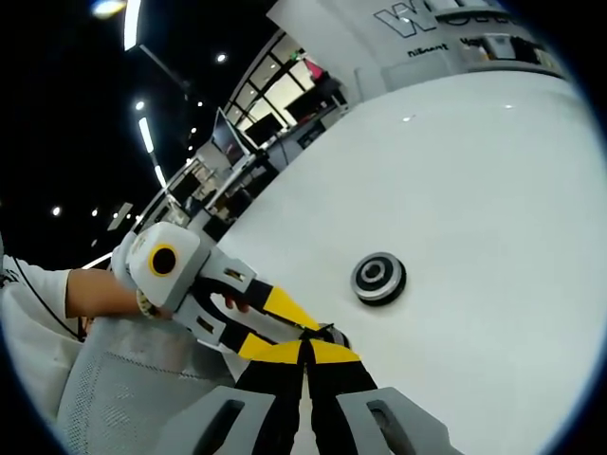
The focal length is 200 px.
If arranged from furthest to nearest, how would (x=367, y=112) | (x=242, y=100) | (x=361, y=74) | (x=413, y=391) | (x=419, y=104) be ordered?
(x=242, y=100), (x=361, y=74), (x=367, y=112), (x=419, y=104), (x=413, y=391)

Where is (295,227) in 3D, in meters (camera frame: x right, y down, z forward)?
(-0.017, -0.022, 0.324)

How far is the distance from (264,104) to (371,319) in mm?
4240

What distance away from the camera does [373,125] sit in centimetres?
47.4

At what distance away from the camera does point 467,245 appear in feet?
0.40

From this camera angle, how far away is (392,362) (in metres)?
0.11

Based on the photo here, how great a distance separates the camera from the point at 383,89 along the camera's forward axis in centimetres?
129.0

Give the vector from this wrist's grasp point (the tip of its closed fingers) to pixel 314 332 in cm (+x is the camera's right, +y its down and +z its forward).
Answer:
(0.2, 0.5, 1.1)

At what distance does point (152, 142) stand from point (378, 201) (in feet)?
11.76

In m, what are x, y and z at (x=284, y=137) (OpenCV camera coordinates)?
(-0.225, -1.073, 1.869)

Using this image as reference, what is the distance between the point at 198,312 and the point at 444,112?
1.766ft

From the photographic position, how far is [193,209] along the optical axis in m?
3.15

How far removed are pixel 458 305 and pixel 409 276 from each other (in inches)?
1.96

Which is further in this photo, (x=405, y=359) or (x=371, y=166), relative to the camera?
(x=371, y=166)

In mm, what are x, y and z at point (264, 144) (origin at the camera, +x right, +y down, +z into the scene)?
(-545, -1268, 2361)

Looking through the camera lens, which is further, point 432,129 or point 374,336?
point 432,129

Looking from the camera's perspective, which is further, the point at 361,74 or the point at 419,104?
the point at 361,74

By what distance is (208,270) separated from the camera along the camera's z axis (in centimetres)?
17.1

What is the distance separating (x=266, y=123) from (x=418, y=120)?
248.1 centimetres

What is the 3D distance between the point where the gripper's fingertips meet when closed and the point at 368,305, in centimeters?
5.4

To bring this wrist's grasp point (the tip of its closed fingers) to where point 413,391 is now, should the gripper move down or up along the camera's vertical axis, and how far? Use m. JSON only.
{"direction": "down", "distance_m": 0.030}

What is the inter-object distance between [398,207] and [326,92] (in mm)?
2330

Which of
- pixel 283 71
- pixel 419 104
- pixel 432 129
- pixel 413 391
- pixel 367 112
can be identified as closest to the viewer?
pixel 413 391

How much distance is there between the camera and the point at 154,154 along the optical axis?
2.62m

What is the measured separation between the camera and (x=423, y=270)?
0.14 m

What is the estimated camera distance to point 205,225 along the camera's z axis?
3.27 m

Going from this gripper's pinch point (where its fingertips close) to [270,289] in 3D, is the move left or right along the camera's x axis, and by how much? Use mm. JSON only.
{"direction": "left", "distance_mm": 31}
